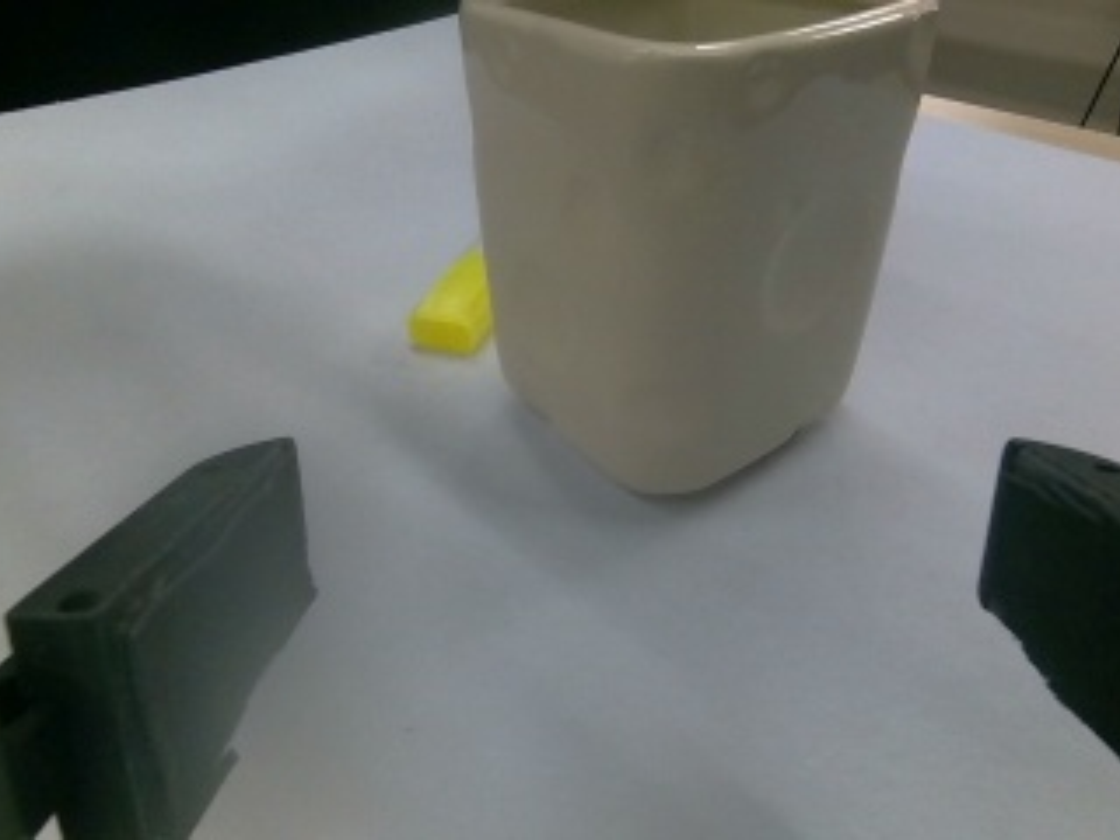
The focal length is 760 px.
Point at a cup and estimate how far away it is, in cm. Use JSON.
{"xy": [691, 225], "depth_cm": 13.8}
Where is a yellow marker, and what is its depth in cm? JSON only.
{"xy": [456, 306], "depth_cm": 24.5}
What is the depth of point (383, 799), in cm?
13.8
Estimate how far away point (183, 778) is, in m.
0.065
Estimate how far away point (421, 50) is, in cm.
53.9
